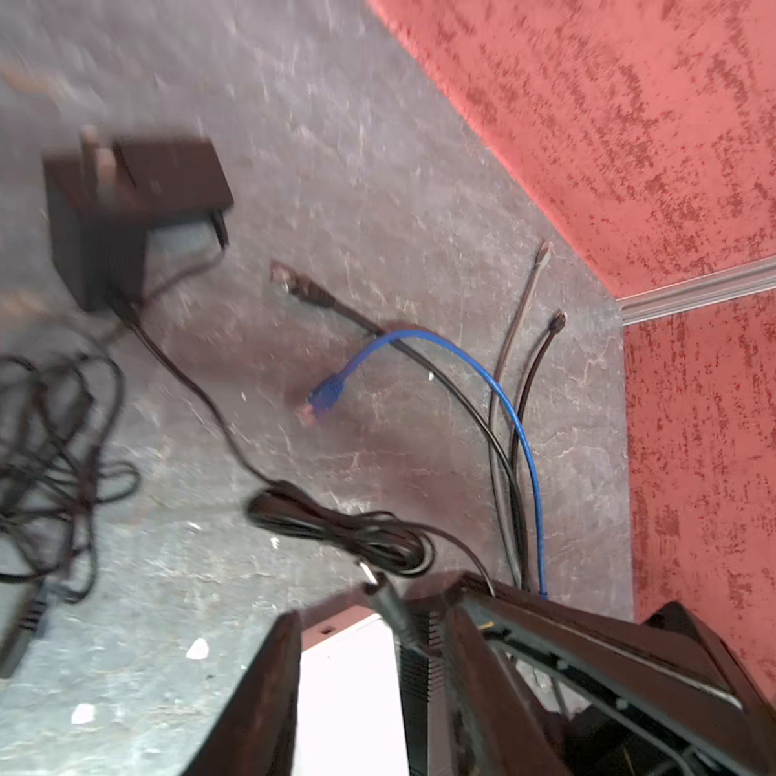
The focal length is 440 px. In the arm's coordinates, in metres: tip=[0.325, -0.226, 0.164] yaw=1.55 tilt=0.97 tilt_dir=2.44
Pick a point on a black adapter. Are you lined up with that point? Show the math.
Black adapter: pixel (129, 187)
Going straight down, the gripper lands at: (142, 562)
Gap right in the picture ≈ -0.030 m
Gap up in the picture ≈ 0.157 m
Picture right, in the arm's axes = (cos(yaw), sin(yaw)) = (cos(1.55), sin(1.55)) = (0.021, 1.000)
Picture up, in the arm's axes = (-sin(yaw), cos(yaw)) = (-1.000, 0.021)
Move = gap right · picture right + gap up · picture up = -0.030 · (0.021, 1.000) + 0.157 · (-1.000, 0.021) = (-0.158, -0.027) m
Goal = tip + move = (0.325, -0.226) + (-0.158, -0.027) = (0.167, -0.253) m
Distance to move = √((-0.158)² + (-0.027)²) = 0.160 m
Lined up (within 0.02 m)? 0.160 ≥ 0.02, so no
